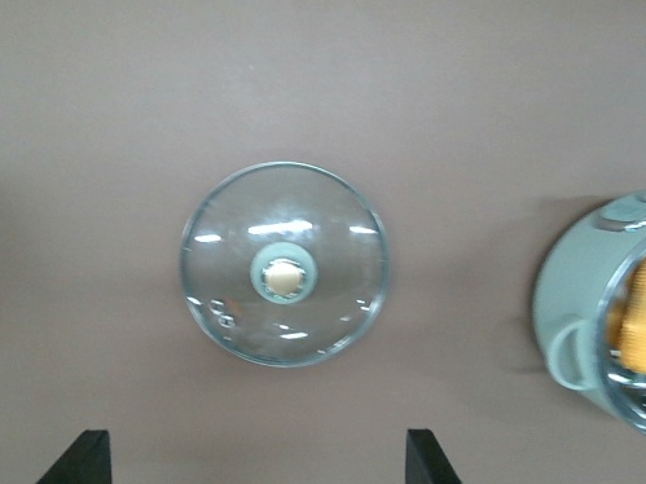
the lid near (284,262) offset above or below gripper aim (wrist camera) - 16 mm up
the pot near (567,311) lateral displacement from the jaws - 290 mm right
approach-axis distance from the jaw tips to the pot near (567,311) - 341 mm
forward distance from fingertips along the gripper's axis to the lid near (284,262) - 392 mm
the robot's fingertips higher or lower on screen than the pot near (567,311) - lower
